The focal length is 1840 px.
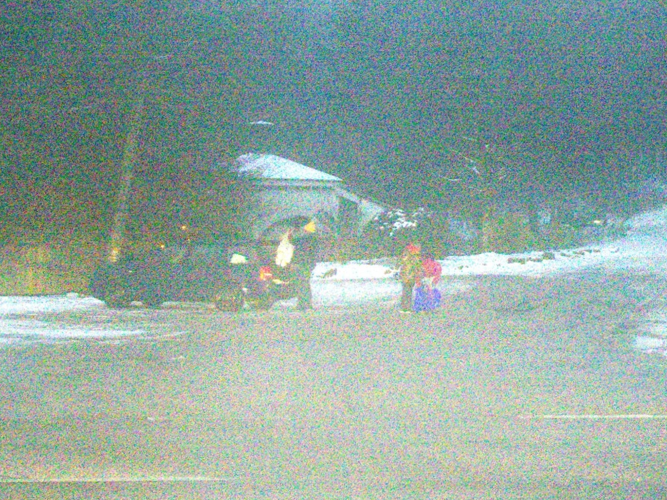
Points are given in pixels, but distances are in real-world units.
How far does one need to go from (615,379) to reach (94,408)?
6772 mm

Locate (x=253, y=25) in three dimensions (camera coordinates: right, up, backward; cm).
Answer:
(-185, 514, -4239)

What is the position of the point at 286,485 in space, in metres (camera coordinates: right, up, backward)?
(-0.28, -1.40, -11.02)

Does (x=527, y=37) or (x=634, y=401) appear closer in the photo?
(x=634, y=401)

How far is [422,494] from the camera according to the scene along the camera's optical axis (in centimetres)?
1048

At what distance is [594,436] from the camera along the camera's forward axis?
13924 millimetres

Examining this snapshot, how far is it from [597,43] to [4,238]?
28859 millimetres

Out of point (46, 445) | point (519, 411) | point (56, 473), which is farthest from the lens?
point (519, 411)

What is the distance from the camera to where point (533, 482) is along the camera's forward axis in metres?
10.9

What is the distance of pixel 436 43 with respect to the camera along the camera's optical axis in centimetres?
6797

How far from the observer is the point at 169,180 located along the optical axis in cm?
4299

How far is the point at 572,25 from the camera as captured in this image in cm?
6576

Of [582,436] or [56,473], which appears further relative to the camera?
[582,436]

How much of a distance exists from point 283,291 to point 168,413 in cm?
2121

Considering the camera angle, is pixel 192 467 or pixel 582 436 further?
pixel 582 436

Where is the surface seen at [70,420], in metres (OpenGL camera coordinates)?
(-2.08, -1.34, -14.56)

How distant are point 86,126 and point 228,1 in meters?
6.99

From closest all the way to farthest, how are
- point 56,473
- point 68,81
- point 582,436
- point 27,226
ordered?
1. point 56,473
2. point 582,436
3. point 27,226
4. point 68,81

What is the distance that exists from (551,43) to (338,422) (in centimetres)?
5267

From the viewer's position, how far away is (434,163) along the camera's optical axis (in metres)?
69.0

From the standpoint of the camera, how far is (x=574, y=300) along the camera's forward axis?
4041 cm

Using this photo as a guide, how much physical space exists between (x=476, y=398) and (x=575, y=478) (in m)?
5.74

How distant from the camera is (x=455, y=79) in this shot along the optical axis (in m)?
65.4
